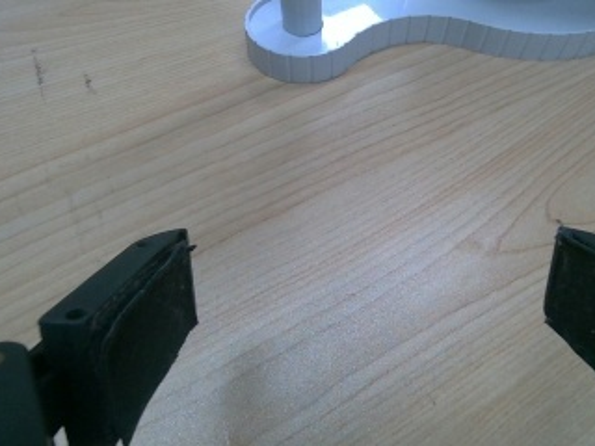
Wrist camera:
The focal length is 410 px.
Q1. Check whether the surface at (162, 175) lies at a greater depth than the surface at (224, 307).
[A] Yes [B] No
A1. [A] Yes

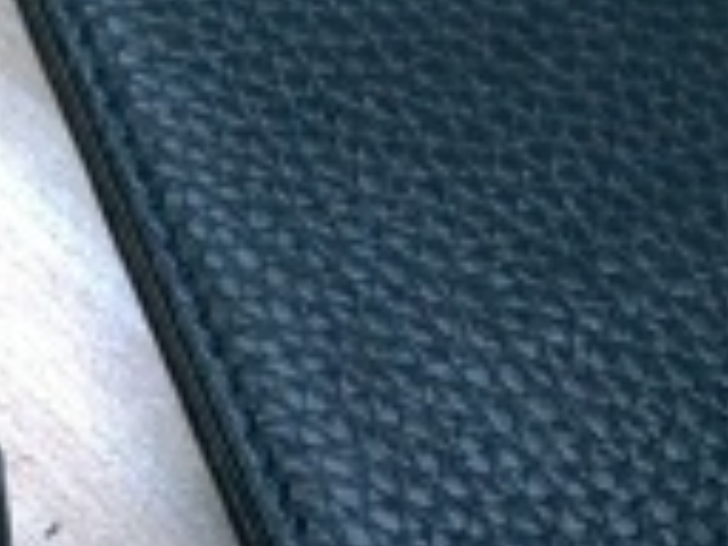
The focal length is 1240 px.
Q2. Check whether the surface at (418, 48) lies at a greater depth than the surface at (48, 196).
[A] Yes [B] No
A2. [B] No

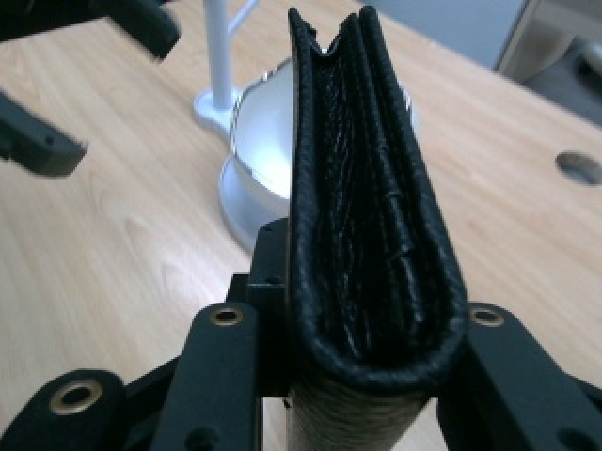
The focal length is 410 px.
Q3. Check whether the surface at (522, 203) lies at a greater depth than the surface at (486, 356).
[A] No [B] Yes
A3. [B] Yes

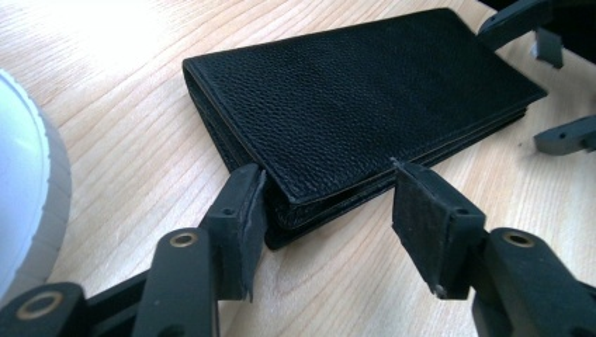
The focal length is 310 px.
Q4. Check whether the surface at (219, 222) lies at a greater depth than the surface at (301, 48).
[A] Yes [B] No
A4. [B] No

